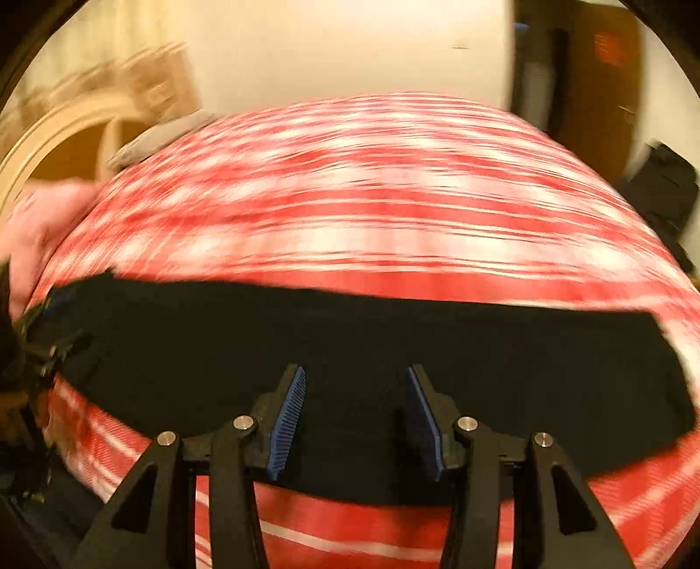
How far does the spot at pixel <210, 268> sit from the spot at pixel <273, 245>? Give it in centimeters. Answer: 7.7 centimeters
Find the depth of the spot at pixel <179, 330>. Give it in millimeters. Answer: The camera is 196 millimeters from the spot at pixel <179, 330>.
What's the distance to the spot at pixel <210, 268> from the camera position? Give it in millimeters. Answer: Close to 266 millimeters.
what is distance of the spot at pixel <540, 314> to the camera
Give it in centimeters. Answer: Estimated at 16.4 centimeters.
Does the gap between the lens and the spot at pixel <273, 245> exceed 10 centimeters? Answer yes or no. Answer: Yes
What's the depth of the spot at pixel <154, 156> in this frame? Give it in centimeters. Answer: The depth is 76.6 centimeters.
